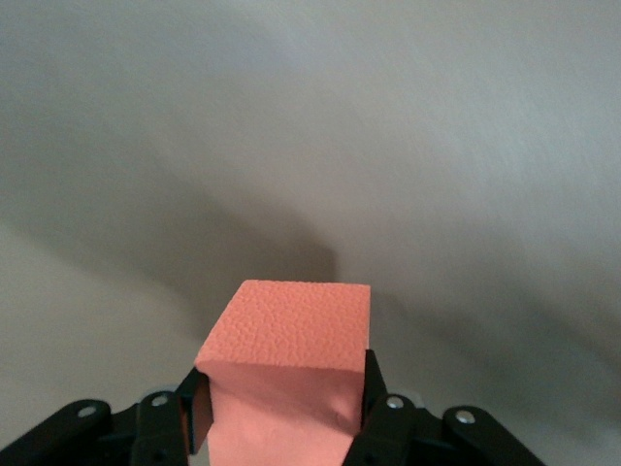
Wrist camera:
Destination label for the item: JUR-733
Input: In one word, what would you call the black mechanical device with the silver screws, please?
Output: Gripper
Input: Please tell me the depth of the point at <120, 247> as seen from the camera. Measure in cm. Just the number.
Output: 20.8
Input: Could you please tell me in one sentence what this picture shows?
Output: A black two-fingered gripper is holding a salmon-pink block with a textured face above a plain, pale grey surface.
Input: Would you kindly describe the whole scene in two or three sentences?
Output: A pinkish-orange block with a bumpy face sits between two black jaws at the bottom of the view. Behind it is a plain greyish surface with soft, dark shadows falling across it. Nothing else is visible on that surface.
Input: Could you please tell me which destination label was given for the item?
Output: The destination label given is JUR-733.
